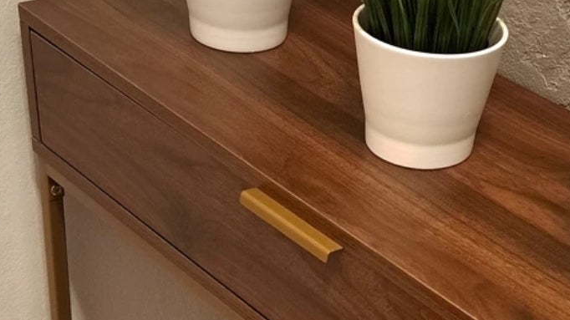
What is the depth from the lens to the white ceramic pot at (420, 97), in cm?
89.4
